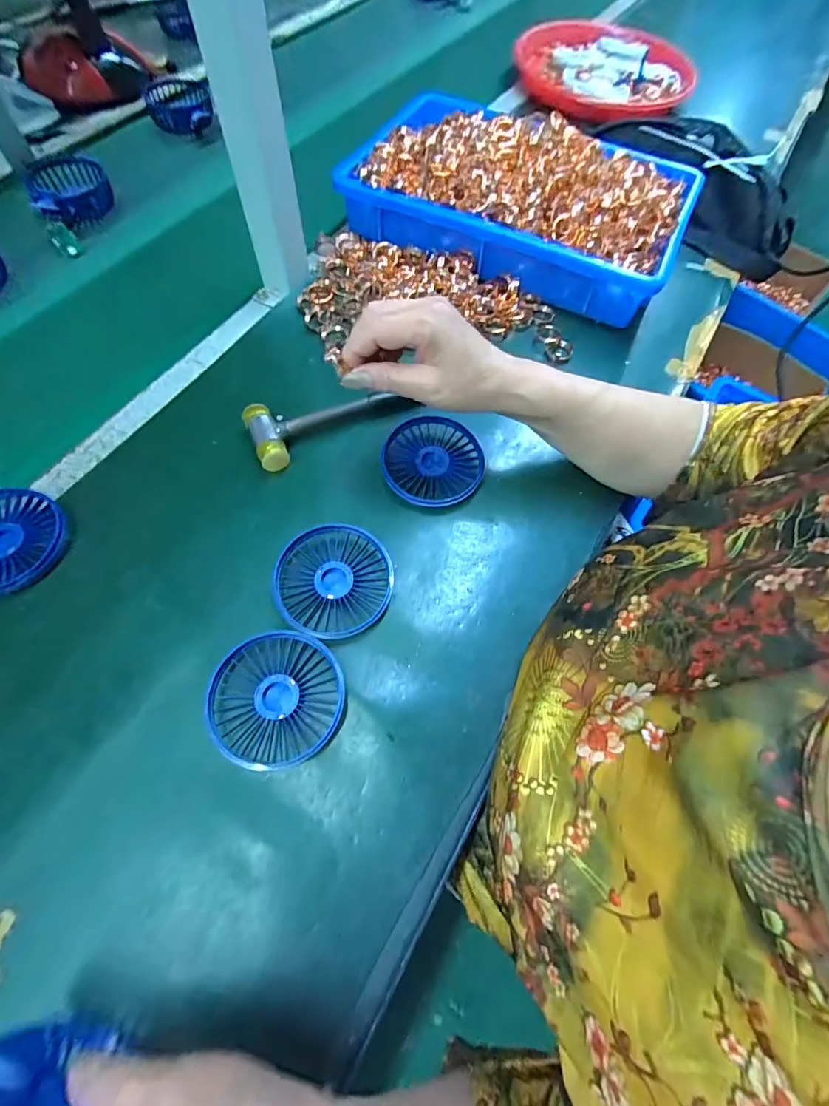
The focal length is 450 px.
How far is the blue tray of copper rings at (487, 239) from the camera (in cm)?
51.9
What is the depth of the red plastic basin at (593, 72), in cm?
76.4
